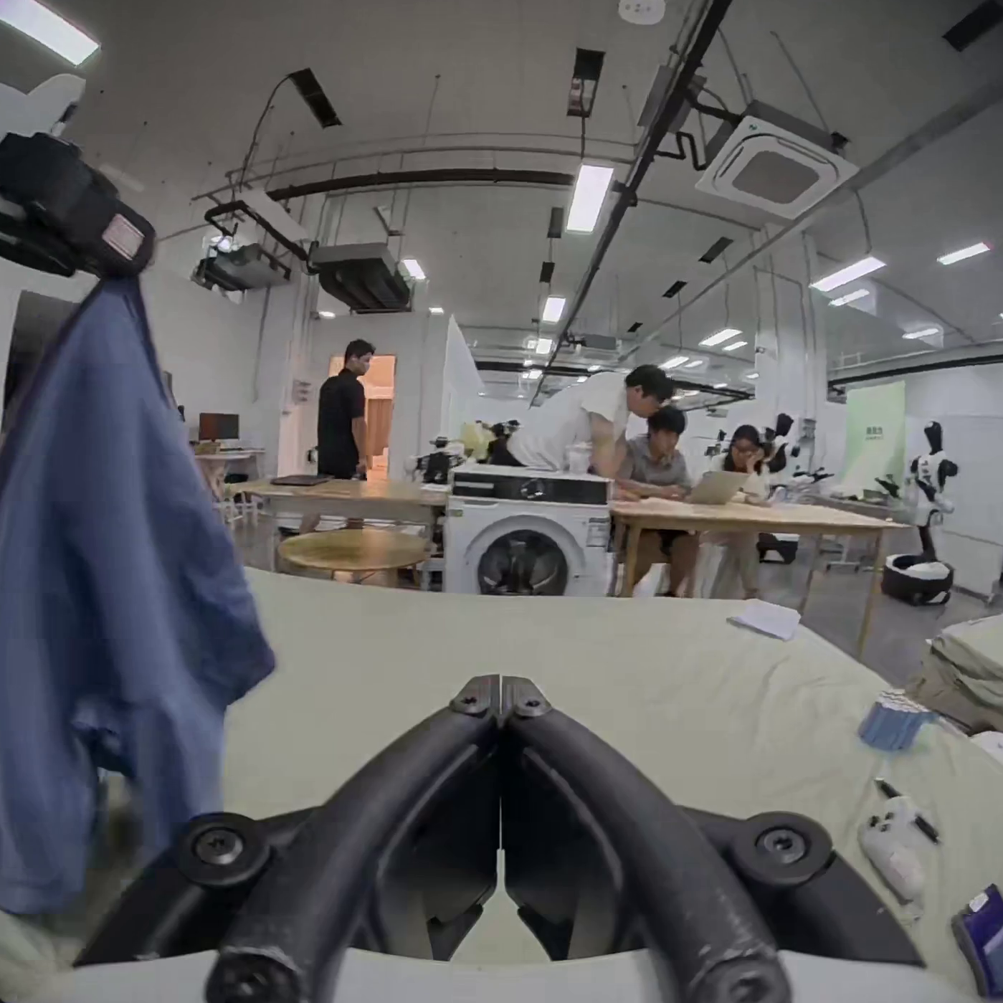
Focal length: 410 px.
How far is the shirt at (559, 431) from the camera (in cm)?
200.8
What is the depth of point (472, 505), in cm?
144.1
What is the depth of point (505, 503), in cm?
143.9
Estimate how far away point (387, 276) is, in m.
4.935
